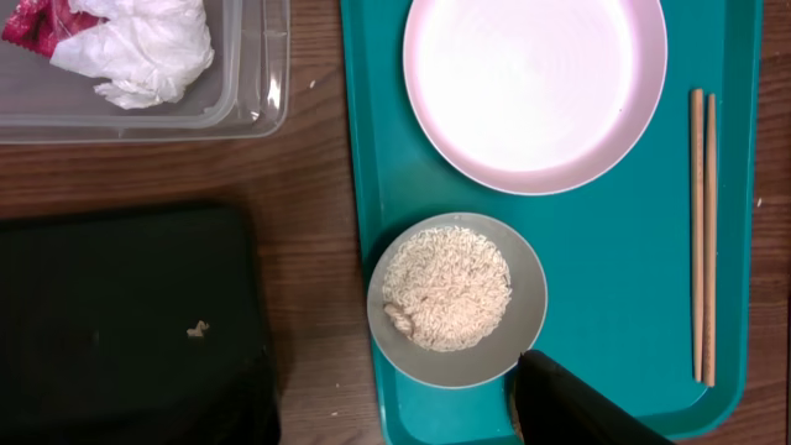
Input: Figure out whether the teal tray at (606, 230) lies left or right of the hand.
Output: right
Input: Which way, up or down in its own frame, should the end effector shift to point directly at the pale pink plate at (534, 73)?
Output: up
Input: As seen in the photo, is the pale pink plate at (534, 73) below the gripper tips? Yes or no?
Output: No.
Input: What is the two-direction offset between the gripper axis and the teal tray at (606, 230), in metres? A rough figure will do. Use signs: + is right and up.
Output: 0.17, -0.07
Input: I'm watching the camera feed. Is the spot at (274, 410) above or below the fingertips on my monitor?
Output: Below.
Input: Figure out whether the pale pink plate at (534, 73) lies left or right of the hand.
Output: right
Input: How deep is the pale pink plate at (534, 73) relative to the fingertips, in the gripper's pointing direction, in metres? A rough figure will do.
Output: 0.24
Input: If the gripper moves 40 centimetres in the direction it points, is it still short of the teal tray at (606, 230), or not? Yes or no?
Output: No.
